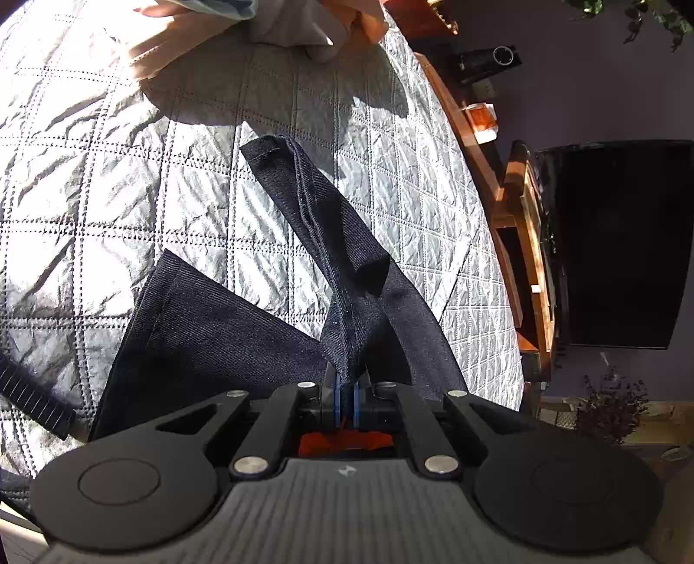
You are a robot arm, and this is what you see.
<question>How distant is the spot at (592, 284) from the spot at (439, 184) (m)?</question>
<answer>1.130 m</answer>
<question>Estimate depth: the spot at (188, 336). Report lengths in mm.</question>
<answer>175 mm</answer>
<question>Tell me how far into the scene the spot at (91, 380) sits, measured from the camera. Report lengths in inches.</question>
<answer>5.1 in</answer>
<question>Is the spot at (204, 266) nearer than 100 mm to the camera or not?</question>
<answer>no</answer>
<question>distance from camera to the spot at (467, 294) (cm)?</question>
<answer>48.0 cm</answer>
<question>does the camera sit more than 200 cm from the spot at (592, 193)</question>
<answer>no</answer>
